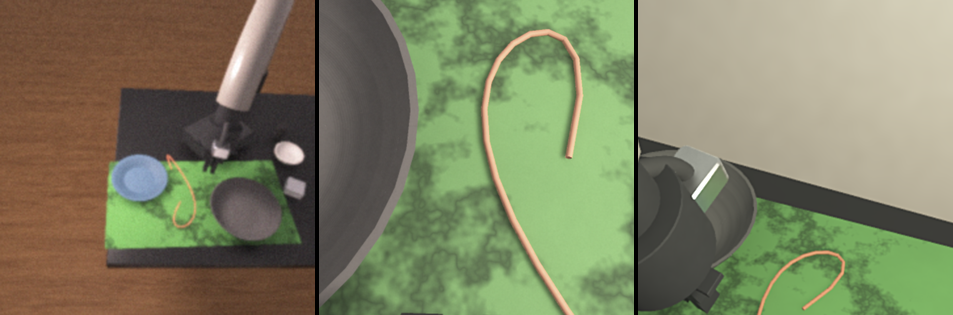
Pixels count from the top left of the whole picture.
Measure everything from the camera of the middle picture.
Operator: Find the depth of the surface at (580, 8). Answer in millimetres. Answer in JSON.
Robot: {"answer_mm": 196}
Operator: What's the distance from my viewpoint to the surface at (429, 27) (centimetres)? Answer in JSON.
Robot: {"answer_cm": 18}
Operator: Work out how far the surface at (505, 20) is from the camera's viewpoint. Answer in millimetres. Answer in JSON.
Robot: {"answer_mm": 187}
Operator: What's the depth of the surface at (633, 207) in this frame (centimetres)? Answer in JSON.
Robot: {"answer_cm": 16}
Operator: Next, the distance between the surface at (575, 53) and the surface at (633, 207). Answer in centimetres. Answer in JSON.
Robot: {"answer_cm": 8}
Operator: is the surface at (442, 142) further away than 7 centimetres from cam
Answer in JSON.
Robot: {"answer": true}
